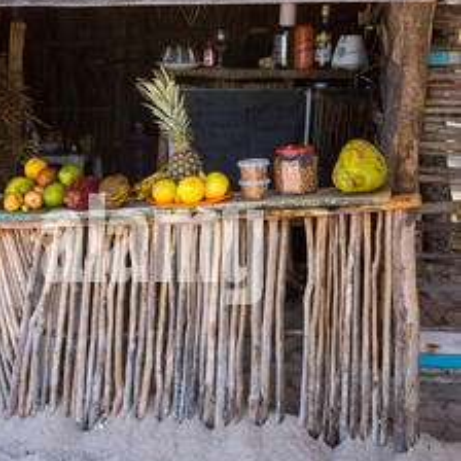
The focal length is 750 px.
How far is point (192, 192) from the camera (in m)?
3.582
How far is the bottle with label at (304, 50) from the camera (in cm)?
546.5
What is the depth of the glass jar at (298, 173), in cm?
365.4
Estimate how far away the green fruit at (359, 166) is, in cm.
348.0
